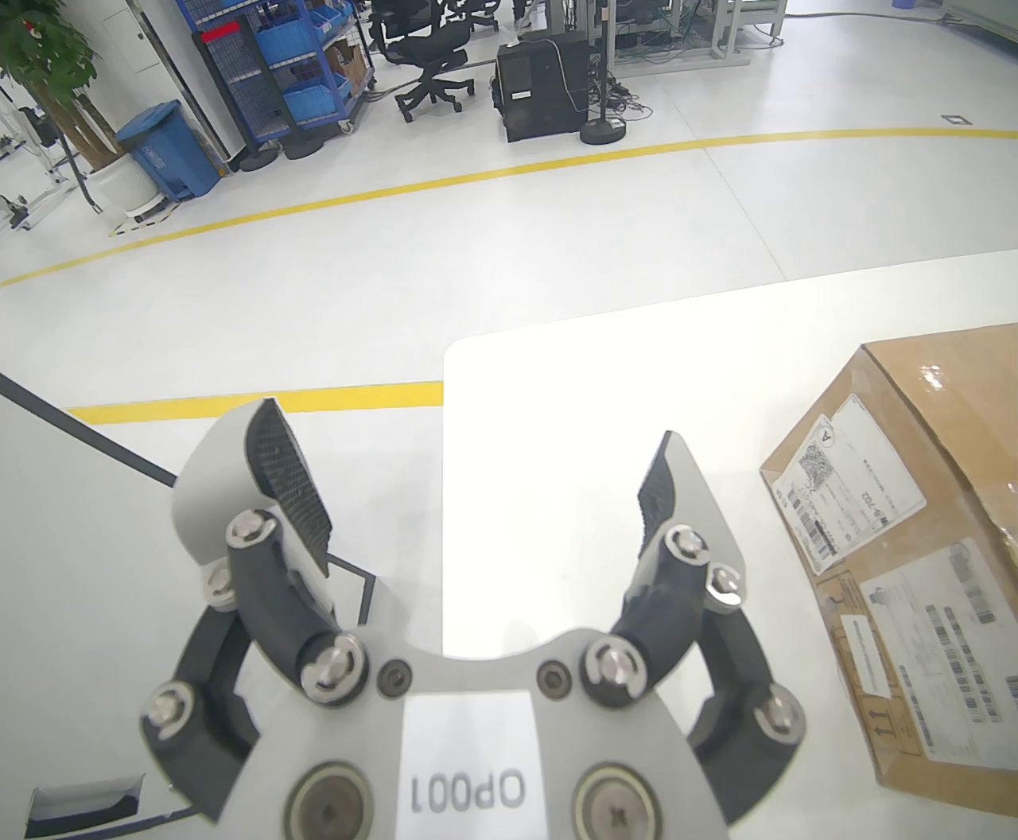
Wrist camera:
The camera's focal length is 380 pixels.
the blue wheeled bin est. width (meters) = 0.4
